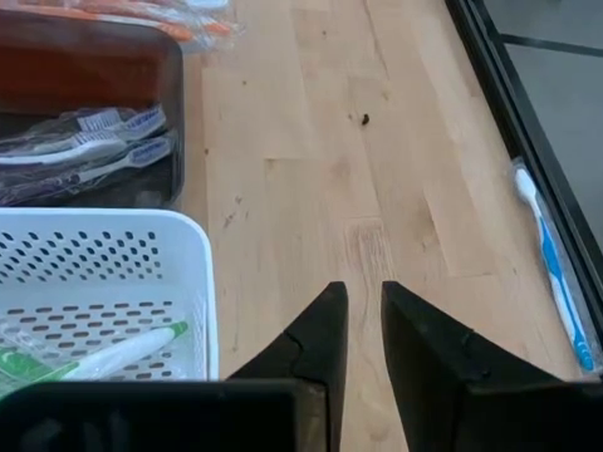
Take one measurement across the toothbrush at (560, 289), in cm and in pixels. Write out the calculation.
Actual size: about 18.2 cm
Edges: (519, 169), (588, 371)
Size in the image = sqrt((588 - 519)^2 + (371 - 169)^2) = 213 px
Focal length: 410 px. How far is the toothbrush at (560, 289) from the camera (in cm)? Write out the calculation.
Depth = focal length * actual size / size in the image = 410 * 18.2 / 213 = 35.0 cm
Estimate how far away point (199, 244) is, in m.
0.20
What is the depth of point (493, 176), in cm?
39.1
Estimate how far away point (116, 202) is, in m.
0.28
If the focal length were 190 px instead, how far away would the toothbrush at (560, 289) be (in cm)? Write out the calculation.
Depth = focal length * actual size / size in the image = 190 * 18.2 / 213 = 16.2 cm
